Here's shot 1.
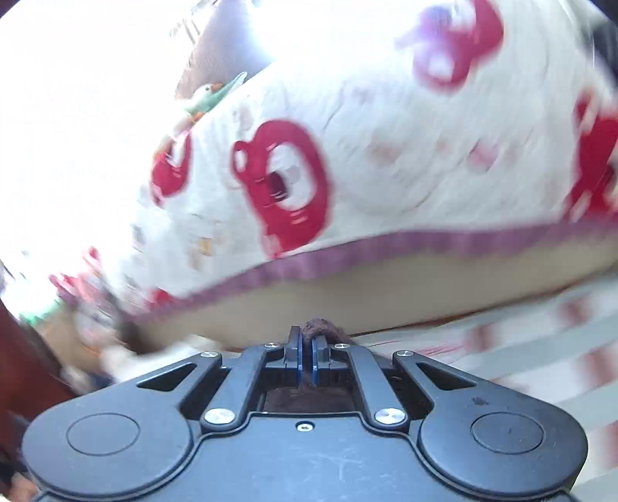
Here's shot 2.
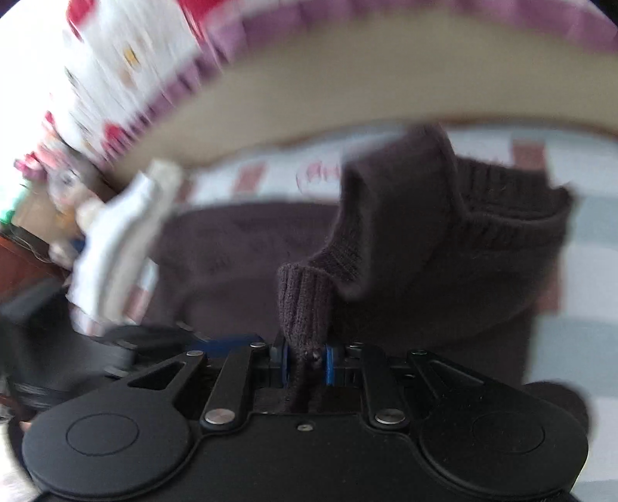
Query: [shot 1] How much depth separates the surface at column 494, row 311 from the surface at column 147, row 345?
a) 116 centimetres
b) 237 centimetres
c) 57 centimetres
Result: c
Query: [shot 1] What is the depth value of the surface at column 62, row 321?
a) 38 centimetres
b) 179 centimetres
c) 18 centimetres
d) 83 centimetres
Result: d
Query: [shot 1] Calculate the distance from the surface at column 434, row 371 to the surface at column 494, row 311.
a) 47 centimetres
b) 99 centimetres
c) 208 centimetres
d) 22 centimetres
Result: a
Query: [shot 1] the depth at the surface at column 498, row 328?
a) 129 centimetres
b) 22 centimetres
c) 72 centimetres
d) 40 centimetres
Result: d
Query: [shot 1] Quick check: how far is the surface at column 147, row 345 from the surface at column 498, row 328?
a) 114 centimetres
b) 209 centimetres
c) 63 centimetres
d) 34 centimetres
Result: a
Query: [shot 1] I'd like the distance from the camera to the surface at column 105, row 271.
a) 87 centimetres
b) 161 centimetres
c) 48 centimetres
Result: a
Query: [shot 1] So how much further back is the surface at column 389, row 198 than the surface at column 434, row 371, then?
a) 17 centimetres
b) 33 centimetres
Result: b
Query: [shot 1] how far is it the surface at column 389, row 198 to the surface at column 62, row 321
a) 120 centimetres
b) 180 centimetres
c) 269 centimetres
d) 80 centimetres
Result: a
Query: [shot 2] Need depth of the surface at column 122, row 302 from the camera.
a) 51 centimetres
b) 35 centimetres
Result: a
